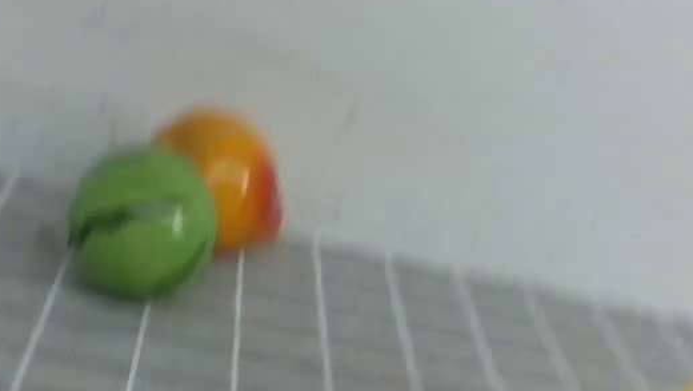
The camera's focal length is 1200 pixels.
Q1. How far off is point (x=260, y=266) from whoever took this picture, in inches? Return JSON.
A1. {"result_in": 28.6}

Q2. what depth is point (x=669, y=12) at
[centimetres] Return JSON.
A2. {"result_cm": 76.4}

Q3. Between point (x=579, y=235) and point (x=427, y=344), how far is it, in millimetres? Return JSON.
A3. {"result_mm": 183}

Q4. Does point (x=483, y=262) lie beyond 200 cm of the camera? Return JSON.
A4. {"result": false}

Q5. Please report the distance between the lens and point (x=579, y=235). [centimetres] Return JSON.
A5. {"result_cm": 81.4}

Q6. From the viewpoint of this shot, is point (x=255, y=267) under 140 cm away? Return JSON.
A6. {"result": true}

